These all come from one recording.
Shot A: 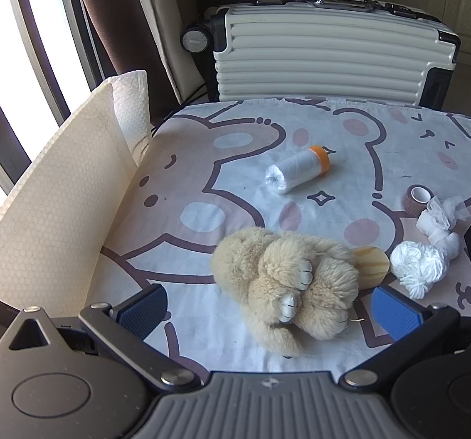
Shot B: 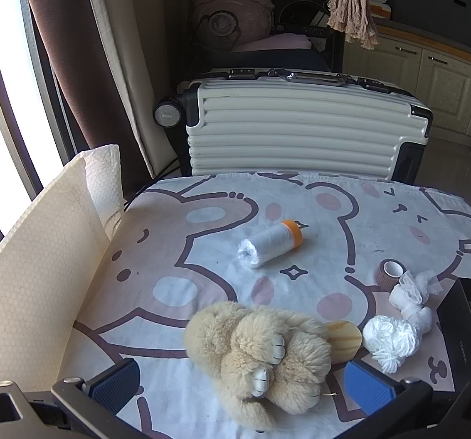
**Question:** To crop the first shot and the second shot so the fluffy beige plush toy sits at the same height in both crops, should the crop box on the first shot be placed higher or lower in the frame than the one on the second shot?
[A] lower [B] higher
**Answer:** B

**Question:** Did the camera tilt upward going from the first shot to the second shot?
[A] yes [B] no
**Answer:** A

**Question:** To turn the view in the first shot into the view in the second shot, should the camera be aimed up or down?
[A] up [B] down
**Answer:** A

